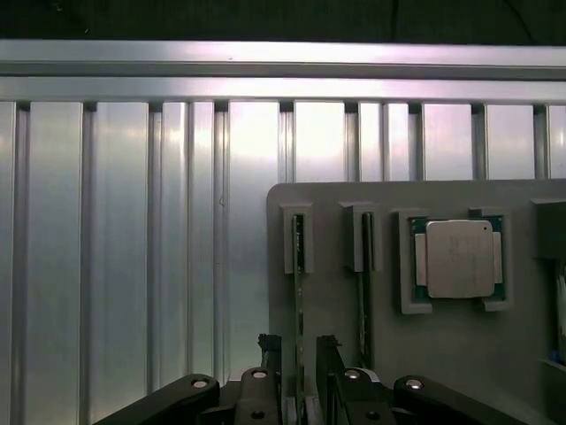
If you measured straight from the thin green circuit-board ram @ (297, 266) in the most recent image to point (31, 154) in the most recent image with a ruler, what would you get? The actual distance between the thin green circuit-board ram @ (297, 266) in the most recent image and point (31, 154) in the most recent image is close to 0.173 metres.
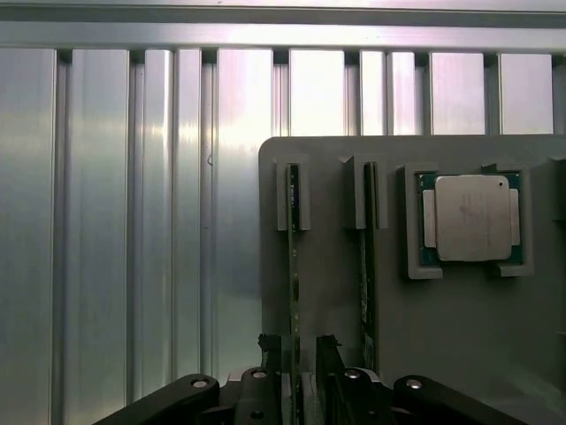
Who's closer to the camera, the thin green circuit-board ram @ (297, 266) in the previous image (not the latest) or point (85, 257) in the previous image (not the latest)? Of the thin green circuit-board ram @ (297, 266) in the previous image (not the latest) and point (85, 257) in the previous image (not the latest), the lower depth value goes to the thin green circuit-board ram @ (297, 266) in the previous image (not the latest).
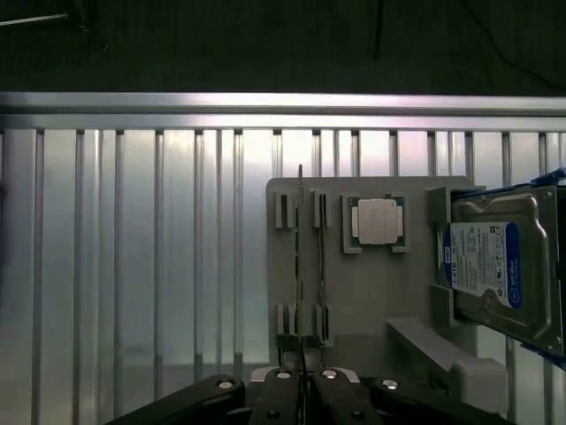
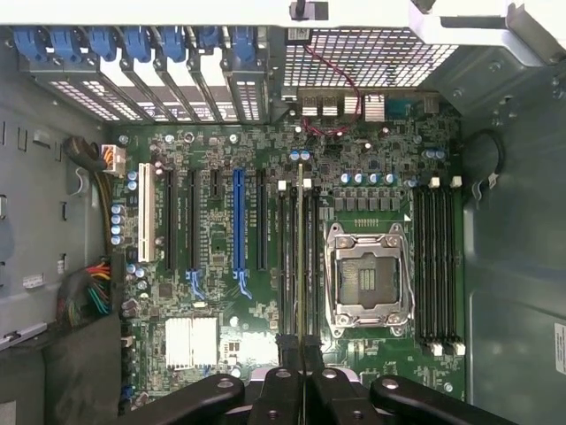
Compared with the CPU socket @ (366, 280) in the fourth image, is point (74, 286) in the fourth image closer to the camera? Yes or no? yes
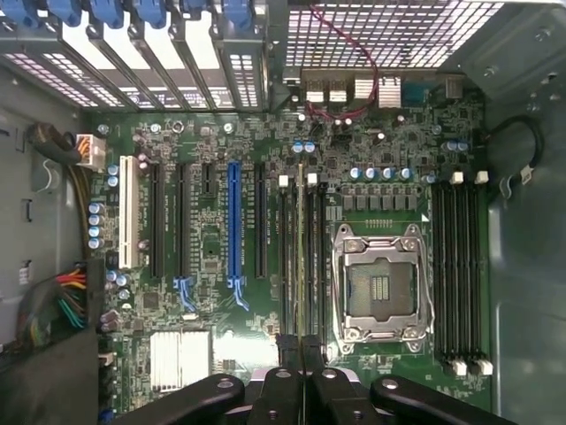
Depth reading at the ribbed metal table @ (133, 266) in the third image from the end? By my estimate, the ribbed metal table @ (133, 266) in the third image from the end is 0.345 metres from the camera.
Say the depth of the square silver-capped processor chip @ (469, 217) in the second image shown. By my estimate, the square silver-capped processor chip @ (469, 217) in the second image shown is 0.171 metres from the camera.
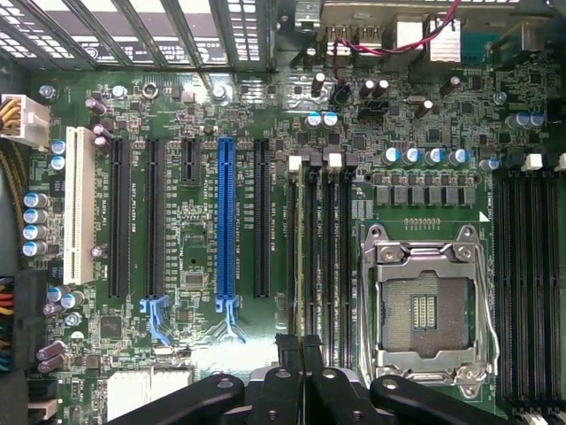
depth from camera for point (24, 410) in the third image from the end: Looking through the camera, point (24, 410) in the third image from the end is about 0.188 metres away.
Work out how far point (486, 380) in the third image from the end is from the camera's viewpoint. The camera's distance to point (486, 380) in the third image from the end comes out to 0.289 metres.
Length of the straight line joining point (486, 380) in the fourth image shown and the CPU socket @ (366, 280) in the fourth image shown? Between point (486, 380) in the fourth image shown and the CPU socket @ (366, 280) in the fourth image shown, the distance is 0.127 metres.
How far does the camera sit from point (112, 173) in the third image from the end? Point (112, 173) in the third image from the end appears at a camera distance of 0.308 metres.
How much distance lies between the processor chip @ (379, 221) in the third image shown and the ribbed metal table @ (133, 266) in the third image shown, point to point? The processor chip @ (379, 221) in the third image shown and the ribbed metal table @ (133, 266) in the third image shown sit about 0.246 metres from each other.
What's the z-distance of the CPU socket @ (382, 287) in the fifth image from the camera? The photo places the CPU socket @ (382, 287) in the fifth image at a depth of 0.278 metres.
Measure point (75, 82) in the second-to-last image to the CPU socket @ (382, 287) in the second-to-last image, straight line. A straight line from point (75, 82) in the second-to-last image to the CPU socket @ (382, 287) in the second-to-last image would be 0.263 metres long.
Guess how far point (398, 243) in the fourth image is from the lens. Along the camera's viewing axis, point (398, 243) in the fourth image is 0.318 metres out.
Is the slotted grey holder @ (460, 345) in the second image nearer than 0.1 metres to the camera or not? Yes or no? no
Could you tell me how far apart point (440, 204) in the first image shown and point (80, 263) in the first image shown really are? Point (440, 204) in the first image shown and point (80, 263) in the first image shown are 0.217 metres apart.
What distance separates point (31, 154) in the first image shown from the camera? The distance between the lens and point (31, 154) in the first image shown is 0.207 metres.
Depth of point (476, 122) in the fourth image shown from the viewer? Measured from the camera, point (476, 122) in the fourth image shown is 0.297 metres away.
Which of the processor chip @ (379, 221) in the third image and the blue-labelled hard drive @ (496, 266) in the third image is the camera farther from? As for the processor chip @ (379, 221) in the third image and the blue-labelled hard drive @ (496, 266) in the third image, the farther away is the processor chip.
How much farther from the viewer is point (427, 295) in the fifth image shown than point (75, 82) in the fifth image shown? The depth of point (427, 295) in the fifth image shown exceeds that of point (75, 82) in the fifth image shown by 0.053 metres.
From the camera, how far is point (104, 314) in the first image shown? Measured from the camera, point (104, 314) in the first image shown is 0.206 metres away.
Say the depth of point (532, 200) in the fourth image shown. The camera is separated from point (532, 200) in the fourth image shown by 0.234 metres.
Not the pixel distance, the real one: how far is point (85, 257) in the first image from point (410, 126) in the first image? Taking depth into account, point (85, 257) in the first image and point (410, 126) in the first image are 0.215 metres apart.
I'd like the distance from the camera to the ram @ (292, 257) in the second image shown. The distance from the camera to the ram @ (292, 257) in the second image shown is 0.162 metres.
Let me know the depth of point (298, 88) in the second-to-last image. Along the camera's viewing axis, point (298, 88) in the second-to-last image is 0.271 metres out.
